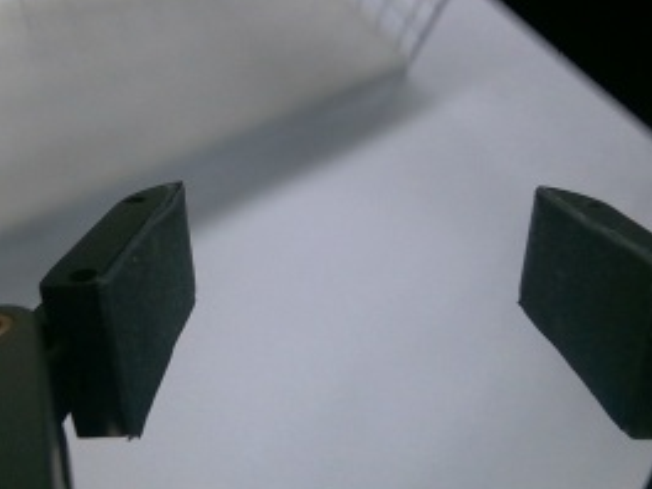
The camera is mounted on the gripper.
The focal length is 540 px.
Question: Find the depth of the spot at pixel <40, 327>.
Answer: 7.3 cm

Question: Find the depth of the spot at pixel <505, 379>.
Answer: 31.6 cm

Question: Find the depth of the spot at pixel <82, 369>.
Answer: 7.4 cm

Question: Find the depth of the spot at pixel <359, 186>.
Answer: 35.9 cm

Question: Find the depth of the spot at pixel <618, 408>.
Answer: 8.4 cm

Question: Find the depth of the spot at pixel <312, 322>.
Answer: 29.3 cm

